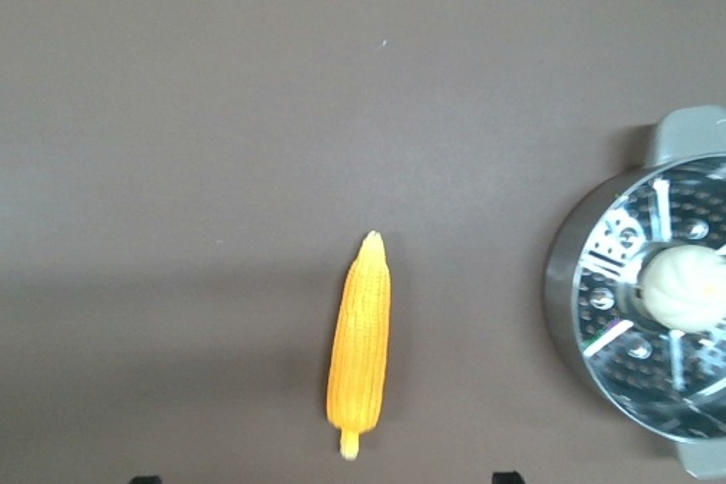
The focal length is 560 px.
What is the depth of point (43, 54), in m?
0.496
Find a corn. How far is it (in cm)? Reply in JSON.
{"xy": [360, 337], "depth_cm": 49.5}
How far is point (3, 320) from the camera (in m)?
0.528
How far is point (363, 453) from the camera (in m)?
0.545
